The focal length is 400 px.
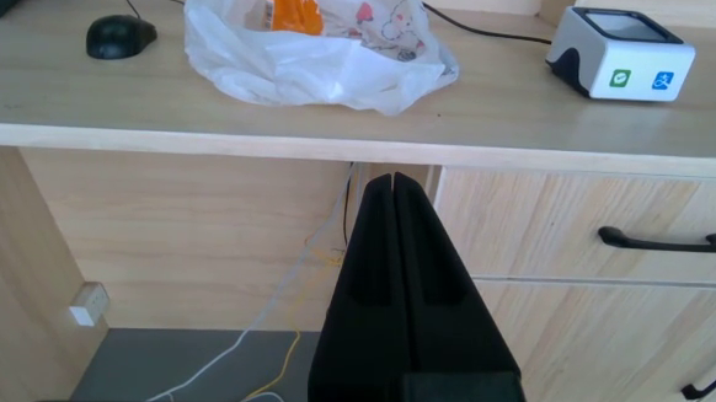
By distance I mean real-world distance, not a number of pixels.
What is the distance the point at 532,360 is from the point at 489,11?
0.57 meters

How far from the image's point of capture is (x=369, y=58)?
0.864 ft

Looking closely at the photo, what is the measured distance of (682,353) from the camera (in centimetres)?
50.4

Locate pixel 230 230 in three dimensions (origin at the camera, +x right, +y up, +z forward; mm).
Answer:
(-310, -74, 952)

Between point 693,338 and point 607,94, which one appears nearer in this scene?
point 607,94

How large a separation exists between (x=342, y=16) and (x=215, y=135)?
31.8 centimetres

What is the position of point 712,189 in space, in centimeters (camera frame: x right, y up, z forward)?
(31.1, 1.0, 34.6)

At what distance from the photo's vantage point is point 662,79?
0.40 meters

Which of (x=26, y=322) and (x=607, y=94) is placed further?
(x=26, y=322)

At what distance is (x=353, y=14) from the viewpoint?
528 millimetres

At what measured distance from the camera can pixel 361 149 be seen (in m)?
0.30

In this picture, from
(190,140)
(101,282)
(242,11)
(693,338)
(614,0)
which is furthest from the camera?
(101,282)

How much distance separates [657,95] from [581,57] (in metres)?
0.09

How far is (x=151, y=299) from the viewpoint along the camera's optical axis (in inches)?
43.19

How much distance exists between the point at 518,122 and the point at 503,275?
6.25 inches

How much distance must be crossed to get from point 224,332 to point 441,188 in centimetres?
103.4

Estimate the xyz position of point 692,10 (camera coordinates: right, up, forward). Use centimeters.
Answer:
(54.1, 31.0, 64.2)

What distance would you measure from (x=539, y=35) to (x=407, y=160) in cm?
43.5

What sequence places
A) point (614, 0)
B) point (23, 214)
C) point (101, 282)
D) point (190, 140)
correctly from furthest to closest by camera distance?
point (101, 282) → point (23, 214) → point (614, 0) → point (190, 140)

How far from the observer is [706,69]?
1.675 ft

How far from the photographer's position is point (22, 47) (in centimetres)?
42.8

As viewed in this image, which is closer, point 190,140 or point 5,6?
point 190,140

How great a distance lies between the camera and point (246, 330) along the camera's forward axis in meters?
1.18
